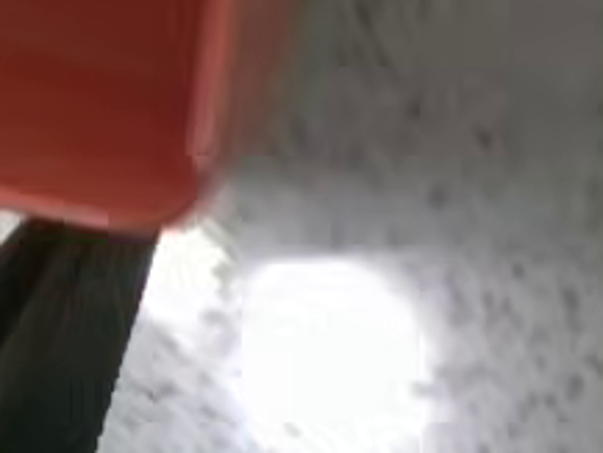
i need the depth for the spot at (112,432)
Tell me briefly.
That's 17.7 centimeters.
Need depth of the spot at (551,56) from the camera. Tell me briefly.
14.8 centimeters, roughly.
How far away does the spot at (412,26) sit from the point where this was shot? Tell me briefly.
About 14.9 centimeters.
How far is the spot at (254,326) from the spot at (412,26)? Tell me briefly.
The distance is about 6.1 centimeters.
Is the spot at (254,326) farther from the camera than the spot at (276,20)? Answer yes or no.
Yes
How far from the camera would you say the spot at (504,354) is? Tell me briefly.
I'd estimate 16.4 centimeters.
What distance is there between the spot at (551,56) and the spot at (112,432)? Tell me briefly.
About 10.7 centimeters, straight-line.
